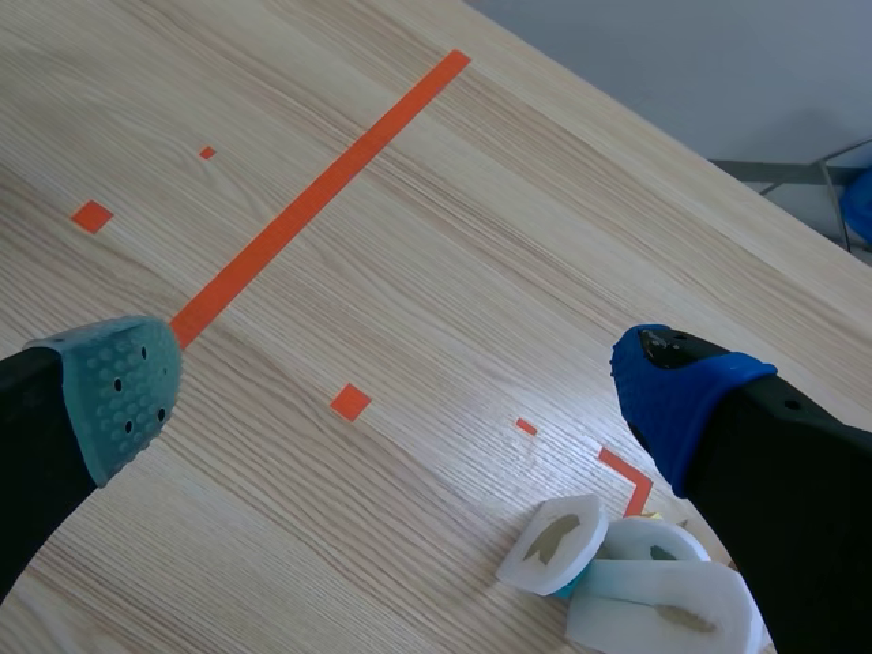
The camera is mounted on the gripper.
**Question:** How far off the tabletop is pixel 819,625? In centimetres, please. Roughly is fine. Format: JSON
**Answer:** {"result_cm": 29}

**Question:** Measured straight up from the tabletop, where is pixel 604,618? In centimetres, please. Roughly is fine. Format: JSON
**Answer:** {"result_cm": 5}

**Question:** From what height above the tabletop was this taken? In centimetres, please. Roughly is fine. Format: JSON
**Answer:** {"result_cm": 35}

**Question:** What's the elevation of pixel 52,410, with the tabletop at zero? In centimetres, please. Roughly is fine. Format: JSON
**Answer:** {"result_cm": 26}

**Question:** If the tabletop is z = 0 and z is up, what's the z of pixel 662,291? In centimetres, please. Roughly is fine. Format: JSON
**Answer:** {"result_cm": 0}

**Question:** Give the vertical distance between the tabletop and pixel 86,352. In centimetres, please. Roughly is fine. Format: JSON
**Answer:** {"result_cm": 26}

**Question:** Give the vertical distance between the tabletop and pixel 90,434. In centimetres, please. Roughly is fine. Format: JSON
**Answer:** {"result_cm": 25}

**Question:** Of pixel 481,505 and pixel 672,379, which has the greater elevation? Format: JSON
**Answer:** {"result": "pixel 672,379"}

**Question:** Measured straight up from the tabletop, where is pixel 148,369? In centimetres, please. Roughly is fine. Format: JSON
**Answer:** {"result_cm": 25}

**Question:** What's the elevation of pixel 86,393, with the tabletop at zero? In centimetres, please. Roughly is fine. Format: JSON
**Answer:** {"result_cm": 25}

